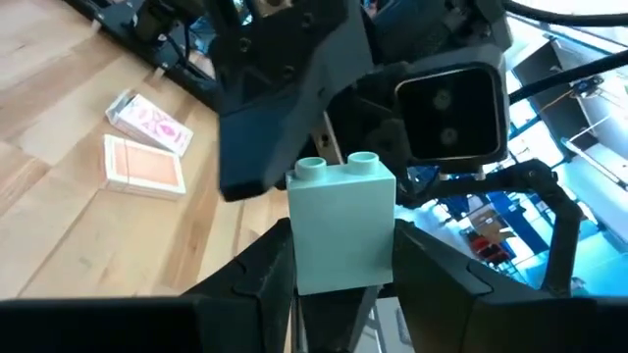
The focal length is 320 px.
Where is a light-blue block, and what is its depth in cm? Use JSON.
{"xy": [340, 195], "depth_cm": 9.5}
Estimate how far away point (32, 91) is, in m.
0.350
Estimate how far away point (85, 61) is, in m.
0.437
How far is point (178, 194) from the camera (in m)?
0.398
